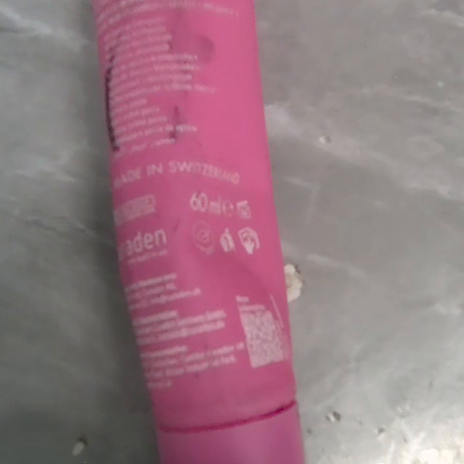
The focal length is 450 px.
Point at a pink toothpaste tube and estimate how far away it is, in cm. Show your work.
Location: (190, 190)
Opposite edges: (113, 213), (273, 198)
Span in the image = √((273 - 113)² + (213 - 198)²) = 161 px
True span ≈ 3.3 cm
Depth = focal length × true span / span in the image = 450 × 3.3 / 161 = 9.2 cm
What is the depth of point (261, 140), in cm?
9.9
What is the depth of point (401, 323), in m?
0.113
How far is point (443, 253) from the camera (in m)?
0.117
